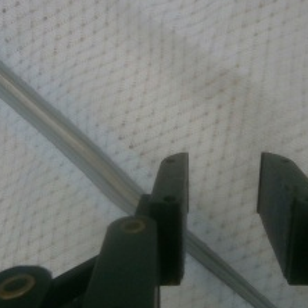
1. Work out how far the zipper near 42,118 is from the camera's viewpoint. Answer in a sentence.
It's about 16.7 centimeters away.
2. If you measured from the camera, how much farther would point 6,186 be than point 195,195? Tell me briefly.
2.6 centimeters behind.
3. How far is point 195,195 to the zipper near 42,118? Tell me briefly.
Looks like 8.9 centimeters.
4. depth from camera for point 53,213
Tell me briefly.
About 16.1 centimeters from the camera.
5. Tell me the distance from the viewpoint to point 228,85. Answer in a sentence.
I'd estimate 14.3 centimeters.
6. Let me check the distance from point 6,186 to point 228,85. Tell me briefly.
About 12.7 centimeters.
